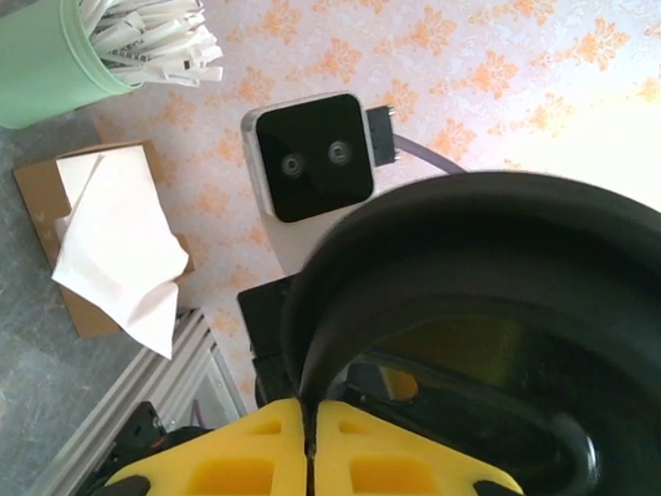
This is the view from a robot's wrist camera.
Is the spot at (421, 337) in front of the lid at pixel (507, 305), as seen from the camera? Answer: no
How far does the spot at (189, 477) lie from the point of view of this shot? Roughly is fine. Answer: 6 cm
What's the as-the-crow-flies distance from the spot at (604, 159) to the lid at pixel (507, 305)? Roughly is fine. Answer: 68 cm
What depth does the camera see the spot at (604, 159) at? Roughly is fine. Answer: 65 cm
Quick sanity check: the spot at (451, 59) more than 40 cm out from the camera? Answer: yes
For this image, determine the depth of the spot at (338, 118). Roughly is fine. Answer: 18 cm
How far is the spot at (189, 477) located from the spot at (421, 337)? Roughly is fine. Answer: 6 cm
